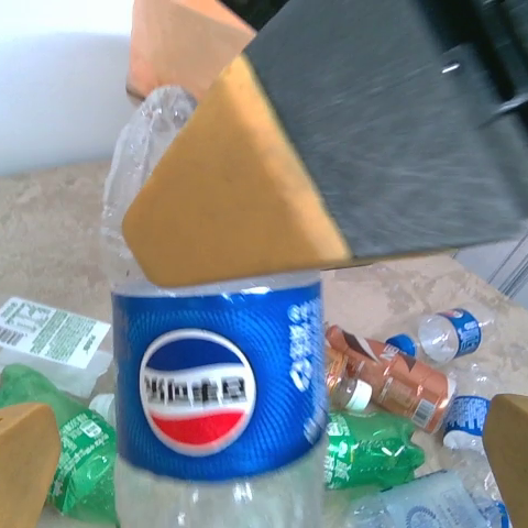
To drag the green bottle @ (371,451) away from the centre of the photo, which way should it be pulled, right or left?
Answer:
right
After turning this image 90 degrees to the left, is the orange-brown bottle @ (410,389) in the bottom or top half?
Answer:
top
